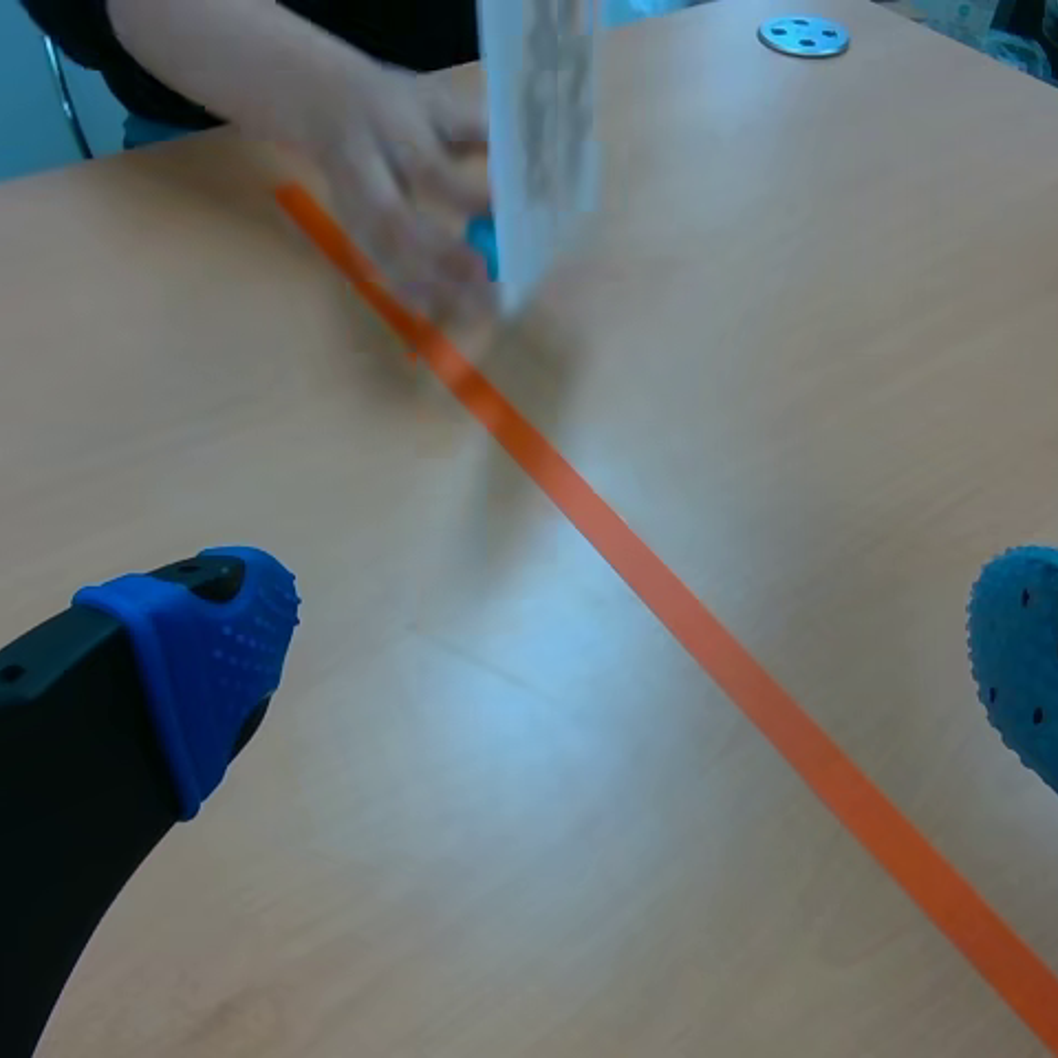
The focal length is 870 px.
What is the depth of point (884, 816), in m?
0.308
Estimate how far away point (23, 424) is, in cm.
40.1
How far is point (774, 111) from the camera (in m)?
0.620
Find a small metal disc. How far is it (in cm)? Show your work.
Pixel: (794, 34)
Endpoints: (759, 36), (849, 36)
Size in the image = 849 - 759 = 90 px
Actual size ≈ 7.6 cm
Distance from the camera = focal length · actual size / size in the image = 870 · 7.6 / 90 = 73.5 cm
